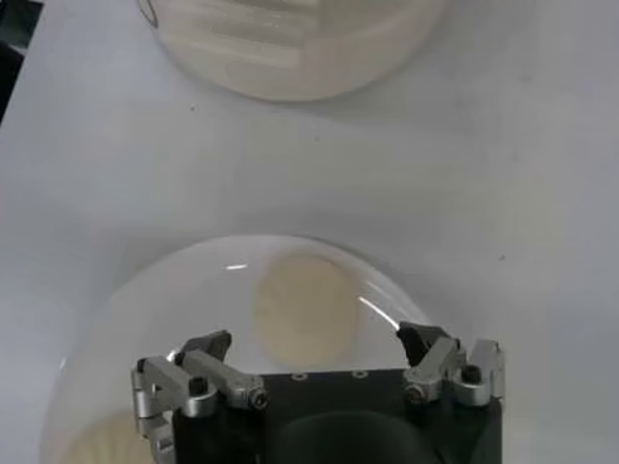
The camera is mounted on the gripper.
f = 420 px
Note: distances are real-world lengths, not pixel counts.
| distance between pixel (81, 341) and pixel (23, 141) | 176 millimetres |
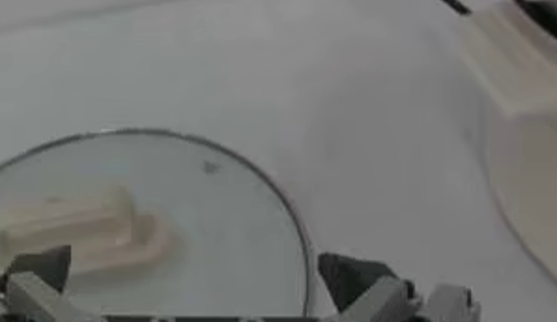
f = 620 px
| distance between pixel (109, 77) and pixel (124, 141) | 104 millimetres |
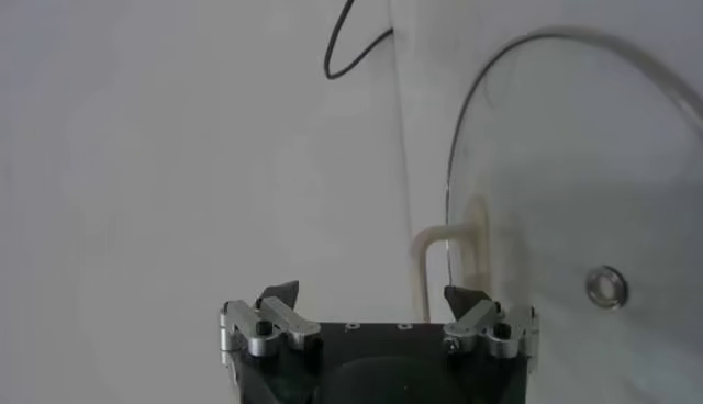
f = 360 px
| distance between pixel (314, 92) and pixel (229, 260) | 292 millimetres |
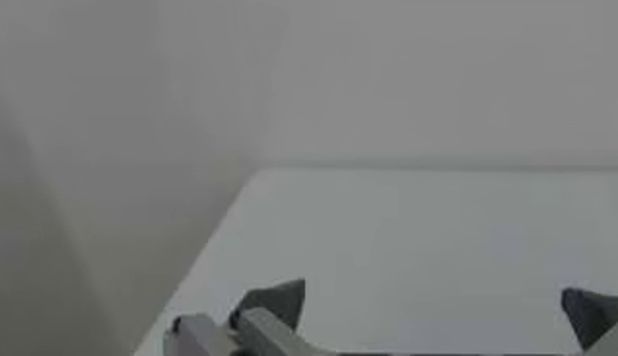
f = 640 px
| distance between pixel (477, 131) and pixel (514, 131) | 32 millimetres |
